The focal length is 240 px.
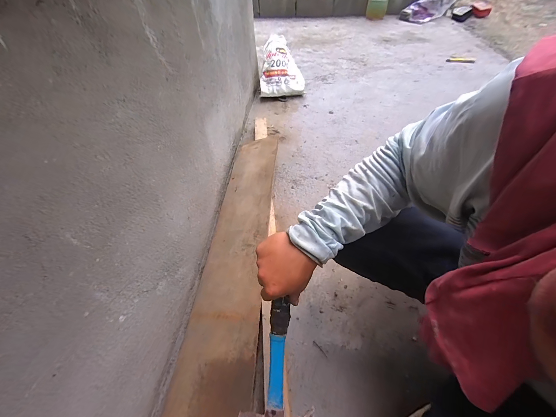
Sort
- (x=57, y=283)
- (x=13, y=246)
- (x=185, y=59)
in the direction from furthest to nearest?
(x=185, y=59) → (x=57, y=283) → (x=13, y=246)

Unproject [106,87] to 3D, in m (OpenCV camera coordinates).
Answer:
(-0.261, -0.184, 0.368)

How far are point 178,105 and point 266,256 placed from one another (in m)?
0.439

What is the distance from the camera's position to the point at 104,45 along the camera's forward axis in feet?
1.170

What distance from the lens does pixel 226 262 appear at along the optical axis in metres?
0.712

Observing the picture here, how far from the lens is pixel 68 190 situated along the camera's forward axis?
315 mm

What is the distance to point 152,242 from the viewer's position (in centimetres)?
49.9

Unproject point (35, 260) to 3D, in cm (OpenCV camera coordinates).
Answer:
(-27.9, 6.0, 27.9)

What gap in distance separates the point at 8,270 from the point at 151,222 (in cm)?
23.8

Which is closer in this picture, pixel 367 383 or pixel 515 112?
pixel 515 112

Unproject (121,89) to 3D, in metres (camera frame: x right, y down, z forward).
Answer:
(-0.257, -0.196, 0.397)

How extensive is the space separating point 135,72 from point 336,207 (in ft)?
1.370

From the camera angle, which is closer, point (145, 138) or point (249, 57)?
point (145, 138)

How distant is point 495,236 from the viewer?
0.632ft

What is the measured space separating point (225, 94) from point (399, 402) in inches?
40.02

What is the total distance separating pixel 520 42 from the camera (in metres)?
1.883

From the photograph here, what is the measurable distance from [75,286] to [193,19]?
672 millimetres

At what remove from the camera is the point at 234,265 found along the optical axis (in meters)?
0.697

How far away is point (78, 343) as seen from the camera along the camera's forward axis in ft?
1.097

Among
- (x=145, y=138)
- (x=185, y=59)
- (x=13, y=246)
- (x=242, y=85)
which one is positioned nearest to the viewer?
(x=13, y=246)

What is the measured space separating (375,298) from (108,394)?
0.604 m

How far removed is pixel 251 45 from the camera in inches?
47.71

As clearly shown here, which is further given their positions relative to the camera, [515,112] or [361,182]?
[361,182]
